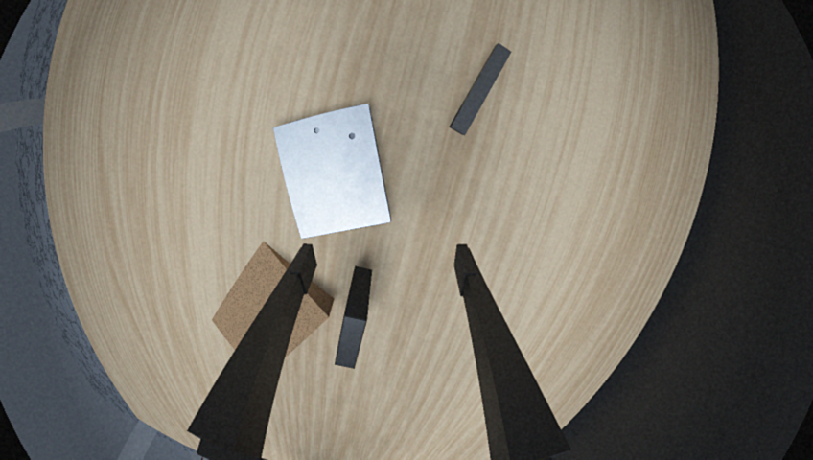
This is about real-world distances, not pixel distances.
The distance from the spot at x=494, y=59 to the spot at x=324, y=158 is 14.3 cm.
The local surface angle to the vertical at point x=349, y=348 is 90 degrees.
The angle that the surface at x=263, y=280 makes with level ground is 19 degrees.
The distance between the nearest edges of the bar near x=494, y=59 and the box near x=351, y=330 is 12.9 cm.
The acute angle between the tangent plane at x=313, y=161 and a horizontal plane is 0 degrees.
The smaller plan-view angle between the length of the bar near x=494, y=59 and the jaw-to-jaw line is 62 degrees.
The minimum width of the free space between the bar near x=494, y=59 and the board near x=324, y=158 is 5.4 cm.
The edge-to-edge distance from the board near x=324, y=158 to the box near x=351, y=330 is 3.4 cm.
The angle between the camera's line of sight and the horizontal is 70 degrees.
